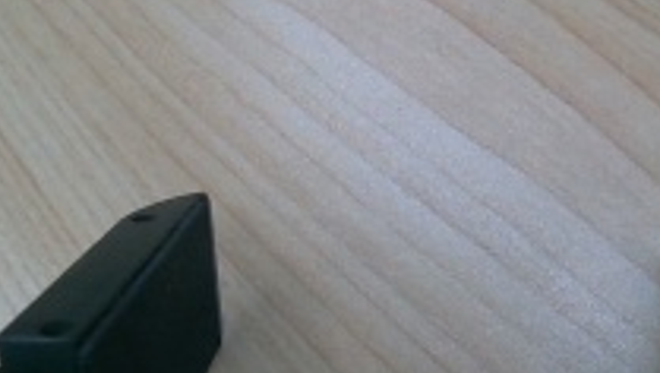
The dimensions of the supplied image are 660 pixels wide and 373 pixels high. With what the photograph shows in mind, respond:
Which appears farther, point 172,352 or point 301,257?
point 301,257

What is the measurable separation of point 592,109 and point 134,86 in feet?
0.271

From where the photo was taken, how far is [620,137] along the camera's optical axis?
0.375 feet

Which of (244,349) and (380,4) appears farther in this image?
(380,4)

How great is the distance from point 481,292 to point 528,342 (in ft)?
0.034

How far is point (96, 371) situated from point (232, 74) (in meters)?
0.076

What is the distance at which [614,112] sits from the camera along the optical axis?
11.7 centimetres

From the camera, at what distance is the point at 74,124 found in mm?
126

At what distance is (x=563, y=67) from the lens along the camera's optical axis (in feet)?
0.402

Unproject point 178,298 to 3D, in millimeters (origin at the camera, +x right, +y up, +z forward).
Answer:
(-17, -13, 79)

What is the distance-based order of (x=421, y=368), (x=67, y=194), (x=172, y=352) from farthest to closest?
1. (x=67, y=194)
2. (x=421, y=368)
3. (x=172, y=352)

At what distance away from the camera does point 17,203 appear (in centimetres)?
11.9

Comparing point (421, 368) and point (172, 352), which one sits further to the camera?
point (421, 368)

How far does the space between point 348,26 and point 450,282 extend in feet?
0.180

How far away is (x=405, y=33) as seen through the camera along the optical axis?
130 millimetres

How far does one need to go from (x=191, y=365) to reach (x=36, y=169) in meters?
0.056

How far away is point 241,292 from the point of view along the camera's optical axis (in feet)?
0.354

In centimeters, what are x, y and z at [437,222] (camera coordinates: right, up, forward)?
(1.8, -0.6, 11.0)

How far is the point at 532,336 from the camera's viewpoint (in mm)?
100

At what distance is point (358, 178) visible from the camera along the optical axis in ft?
0.379

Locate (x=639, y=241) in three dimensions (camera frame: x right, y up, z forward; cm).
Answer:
(5.0, -0.9, 10.5)

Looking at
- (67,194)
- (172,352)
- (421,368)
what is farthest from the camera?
(67,194)

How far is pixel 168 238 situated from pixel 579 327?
0.061 m
